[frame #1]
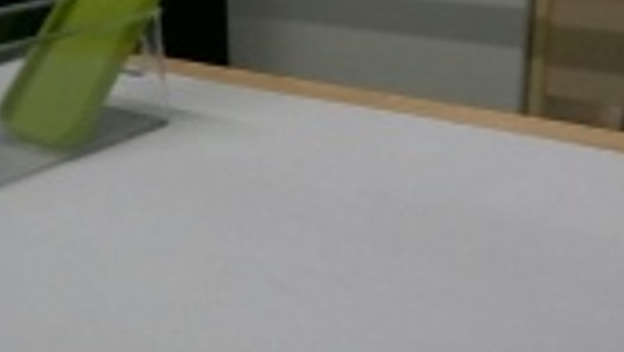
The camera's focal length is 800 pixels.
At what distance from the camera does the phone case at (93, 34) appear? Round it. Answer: 0.46 m.
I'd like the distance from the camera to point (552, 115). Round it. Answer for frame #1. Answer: 1.65 m.
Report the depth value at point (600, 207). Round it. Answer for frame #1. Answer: 0.37 m.
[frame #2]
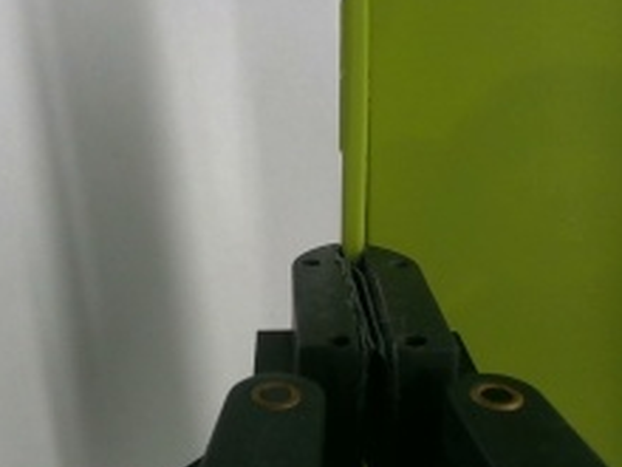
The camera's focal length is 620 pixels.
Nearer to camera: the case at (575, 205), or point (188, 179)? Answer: The case at (575, 205).
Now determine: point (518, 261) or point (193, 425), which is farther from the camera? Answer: Point (193, 425).
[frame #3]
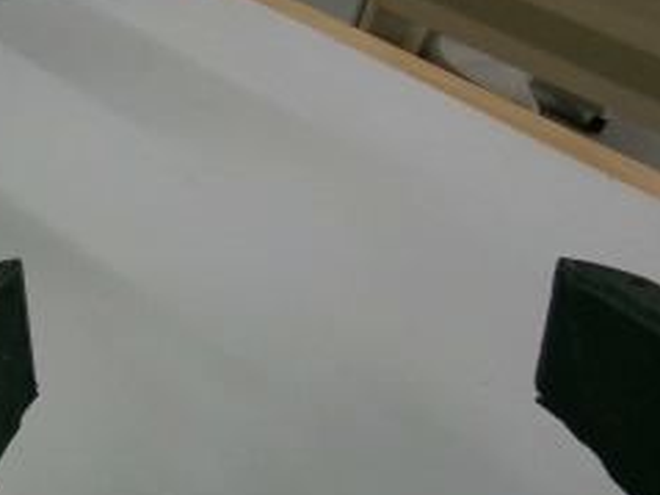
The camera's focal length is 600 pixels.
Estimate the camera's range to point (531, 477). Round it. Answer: 0.21 m.
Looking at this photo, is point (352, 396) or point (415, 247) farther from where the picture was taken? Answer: Point (415, 247).
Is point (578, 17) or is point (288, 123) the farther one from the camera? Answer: Point (578, 17).
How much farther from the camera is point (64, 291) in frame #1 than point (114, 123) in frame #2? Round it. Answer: 0.17 m.
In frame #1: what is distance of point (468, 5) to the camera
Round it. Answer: 1.57 m.
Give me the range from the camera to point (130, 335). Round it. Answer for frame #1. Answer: 0.29 m.
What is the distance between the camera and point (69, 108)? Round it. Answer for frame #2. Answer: 0.15 m.
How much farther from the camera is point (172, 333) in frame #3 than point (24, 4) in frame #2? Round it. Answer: 0.06 m.
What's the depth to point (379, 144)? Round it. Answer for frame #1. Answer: 0.47 m.
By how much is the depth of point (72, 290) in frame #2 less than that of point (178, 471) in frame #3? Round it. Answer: 0.03 m.
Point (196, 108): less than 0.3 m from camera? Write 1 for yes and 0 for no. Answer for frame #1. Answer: 0
